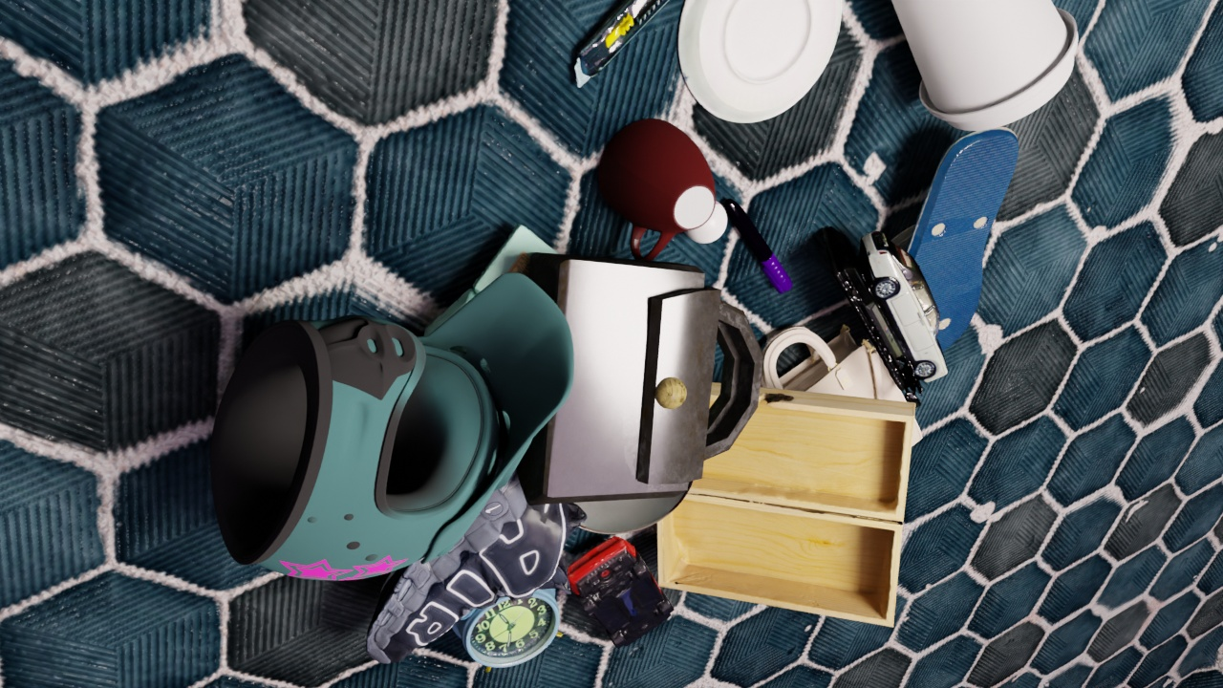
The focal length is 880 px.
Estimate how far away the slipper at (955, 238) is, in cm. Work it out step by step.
Edge pixels: (1002, 128), (942, 349)
Actual span parallel to the image plane: about 23.7 cm
Span in the image = sqrt((1002 - 942)^2 + (349 - 128)^2) = 229 px
Depth = focal length * actual span / span in the image = 880 * 23.7 / 229 = 91.1 cm
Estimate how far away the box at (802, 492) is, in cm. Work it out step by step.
Edge pixels: (659, 521), (902, 549)
Actual span parallel to the image plane: about 24.7 cm
Span in the image = sqrt((902 - 659)^2 + (549 - 521)^2) = 245 px
Depth = focal length * actual span / span in the image = 880 * 24.7 / 245 = 88.7 cm
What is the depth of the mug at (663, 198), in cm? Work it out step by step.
Edge pixels: (629, 123), (686, 232)
Actual span parallel to the image plane: about 10.1 cm
Span in the image = sqrt((686 - 629)^2 + (232 - 123)^2) = 123 px
Depth = focal length * actual span / span in the image = 880 * 10.1 / 123 = 72.3 cm
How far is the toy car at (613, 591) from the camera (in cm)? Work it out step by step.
Edge pixels: (590, 549), (645, 633)
Actual span parallel to the image plane: about 11.3 cm
Span in the image = sqrt((645 - 590)^2 + (633 - 549)^2) = 100 px
Depth = focal length * actual span / span in the image = 880 * 11.3 / 100 = 99.4 cm
